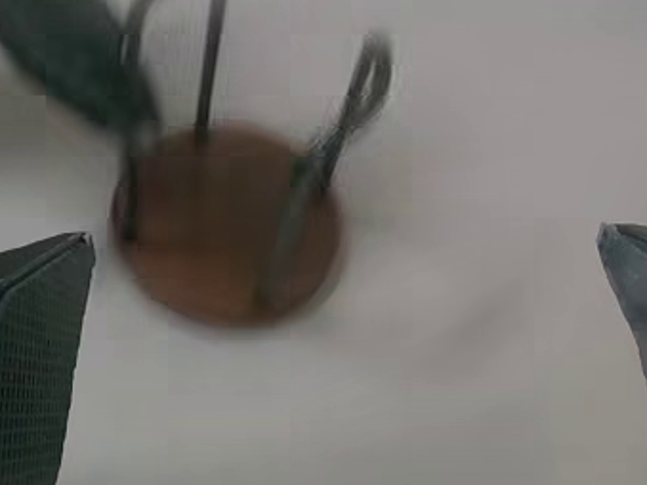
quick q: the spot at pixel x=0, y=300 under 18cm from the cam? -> yep
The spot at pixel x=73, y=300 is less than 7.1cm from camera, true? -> nope
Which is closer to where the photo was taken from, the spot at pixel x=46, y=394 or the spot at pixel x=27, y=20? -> the spot at pixel x=46, y=394
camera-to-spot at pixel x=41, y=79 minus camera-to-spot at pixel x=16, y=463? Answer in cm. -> 15.5cm
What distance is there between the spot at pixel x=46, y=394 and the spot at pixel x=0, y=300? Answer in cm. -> 1.6cm
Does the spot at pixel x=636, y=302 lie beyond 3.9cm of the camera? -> yep
